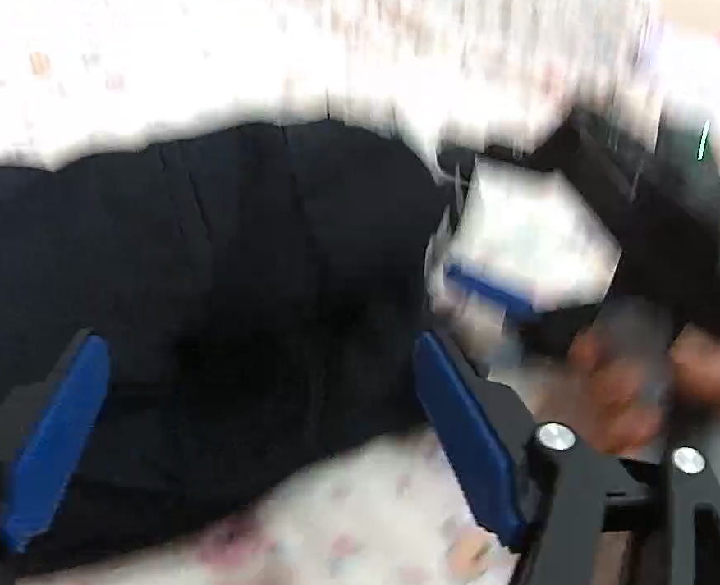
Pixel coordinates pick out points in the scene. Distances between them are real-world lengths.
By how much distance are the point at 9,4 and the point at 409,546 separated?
1097 mm

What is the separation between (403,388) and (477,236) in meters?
0.207

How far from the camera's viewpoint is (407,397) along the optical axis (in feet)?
0.738

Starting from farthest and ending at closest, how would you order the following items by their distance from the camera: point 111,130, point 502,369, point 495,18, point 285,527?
point 495,18 > point 111,130 > point 502,369 > point 285,527

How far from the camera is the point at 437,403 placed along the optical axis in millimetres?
109

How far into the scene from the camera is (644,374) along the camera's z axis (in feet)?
0.530

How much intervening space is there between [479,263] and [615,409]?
8.44 inches

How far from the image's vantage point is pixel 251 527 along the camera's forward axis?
164mm

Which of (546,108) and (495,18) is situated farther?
(495,18)

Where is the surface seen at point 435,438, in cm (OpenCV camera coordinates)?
(3.6, 6.8, 22.5)

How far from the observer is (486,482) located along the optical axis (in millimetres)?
83

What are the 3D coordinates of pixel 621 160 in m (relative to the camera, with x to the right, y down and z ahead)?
(0.095, -0.042, 0.157)

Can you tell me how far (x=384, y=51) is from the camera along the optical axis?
35.22 inches

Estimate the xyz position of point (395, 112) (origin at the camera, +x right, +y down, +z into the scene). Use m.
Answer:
(0.048, -0.218, 0.593)

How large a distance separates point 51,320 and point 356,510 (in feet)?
0.472

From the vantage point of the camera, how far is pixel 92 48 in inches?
22.07

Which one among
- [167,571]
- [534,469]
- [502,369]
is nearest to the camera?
[534,469]

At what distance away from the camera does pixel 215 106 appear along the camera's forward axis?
46.8cm

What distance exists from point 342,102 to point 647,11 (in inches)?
27.25

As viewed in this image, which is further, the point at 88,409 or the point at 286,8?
the point at 286,8

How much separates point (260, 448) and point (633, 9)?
1.005m

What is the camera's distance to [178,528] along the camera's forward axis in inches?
6.03
